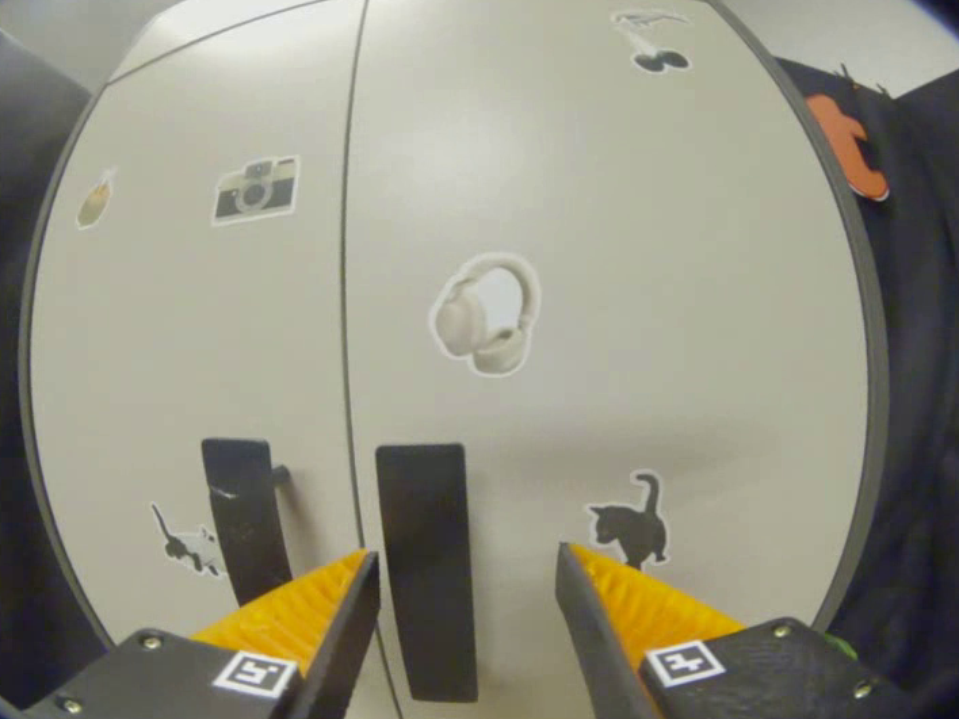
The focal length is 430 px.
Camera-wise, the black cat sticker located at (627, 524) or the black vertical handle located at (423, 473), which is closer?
The black vertical handle, it seems.
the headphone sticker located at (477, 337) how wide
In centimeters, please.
The headphone sticker located at (477, 337): about 4.1 cm.
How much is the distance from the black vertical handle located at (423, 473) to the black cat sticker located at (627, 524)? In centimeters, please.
Best guess: 9.8 cm.
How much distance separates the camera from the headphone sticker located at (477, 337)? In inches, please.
6.9 in, roughly.
